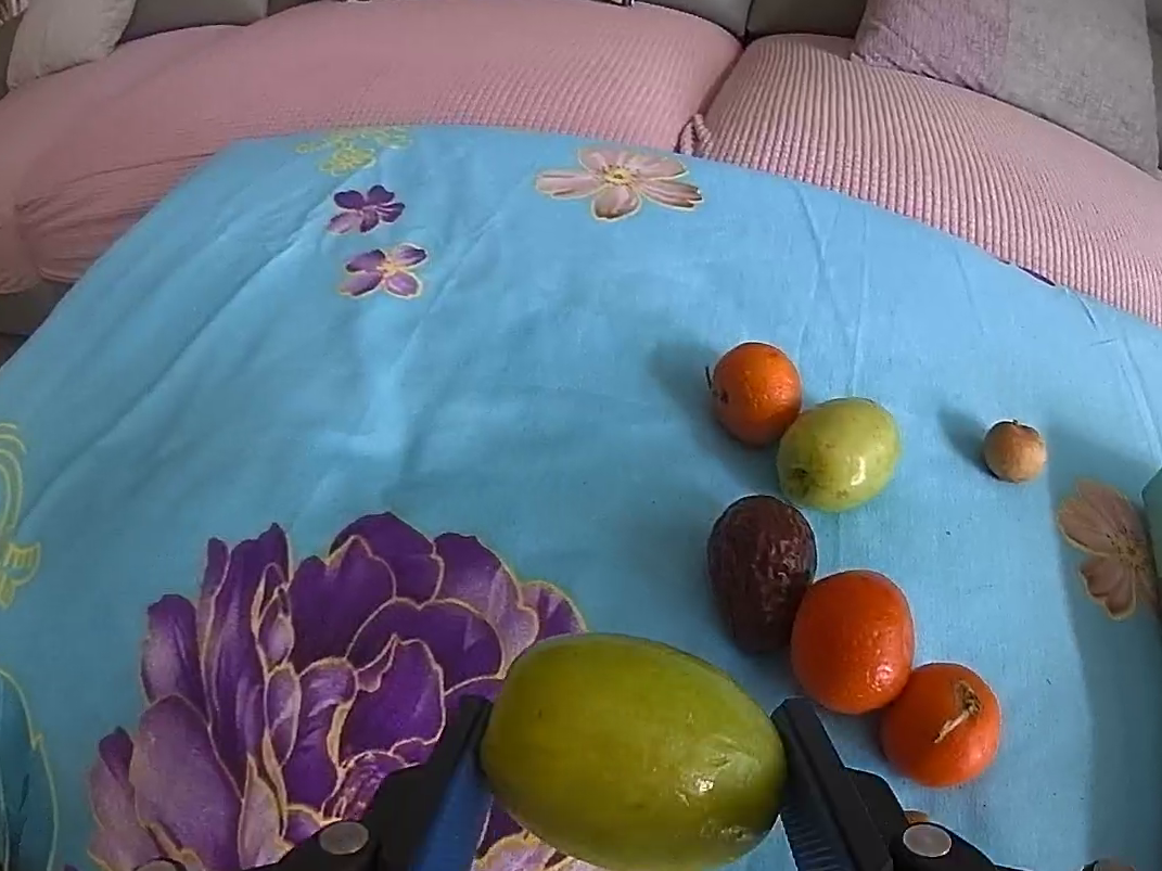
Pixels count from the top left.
Input: How far is the smaller green fruit at 835,452 away from the small brown fruit at 1014,449?
A) 0.044 metres
B) 0.087 metres
Output: B
Input: which of the dark wrinkled avocado at 760,568 and the large green fruit at 631,752 does the camera see from farther away
A) the dark wrinkled avocado
B) the large green fruit
Output: A
Input: The dark wrinkled avocado at 760,568 less wide than 0.04 metres?
A) No
B) Yes
Output: B
Input: What's your best estimate of how long the dark wrinkled avocado at 760,568 is?
A) 0.045 metres
B) 0.082 metres
Output: A
